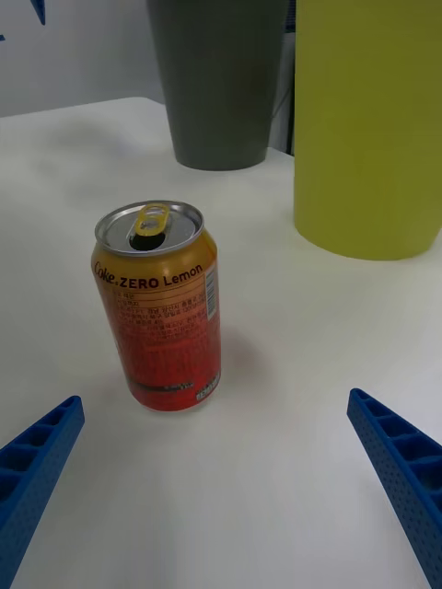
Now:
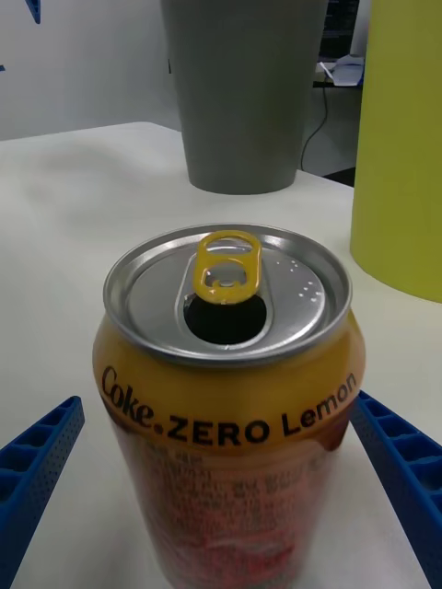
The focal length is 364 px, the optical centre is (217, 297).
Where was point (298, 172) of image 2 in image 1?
[270, 150]
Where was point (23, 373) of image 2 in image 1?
[44, 301]
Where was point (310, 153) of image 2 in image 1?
hidden
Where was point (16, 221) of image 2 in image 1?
[28, 193]
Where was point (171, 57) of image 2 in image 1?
[156, 51]
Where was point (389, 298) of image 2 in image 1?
[313, 254]
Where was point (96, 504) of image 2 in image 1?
[94, 371]
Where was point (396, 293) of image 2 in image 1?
[320, 250]
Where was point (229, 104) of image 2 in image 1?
[204, 94]
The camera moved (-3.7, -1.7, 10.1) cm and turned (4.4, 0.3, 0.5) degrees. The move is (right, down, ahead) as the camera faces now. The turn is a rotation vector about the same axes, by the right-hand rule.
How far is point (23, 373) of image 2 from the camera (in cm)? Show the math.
Same point in image 1: (44, 301)
Lens distortion: small
With the camera's turn undone = (44, 301) rotated by (-4.4, -0.3, -0.5) degrees = (41, 331)
Parallax in y = 331 - 373 = -42 px
Pixels from centre = 331 - 297 = 34 px
Depth = (focal length * move down - pixels from centre * move ahead) / parallax = (364 * (-1.7) - 34 * 10.1) / (-42) = (-618.8 - 343.4) / (-42) = -962.2 / (-42) = 22.9 cm
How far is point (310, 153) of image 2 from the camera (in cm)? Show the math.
Same point in image 1: hidden, so can't triangulate
Estimated depth ~ 214.0 cm
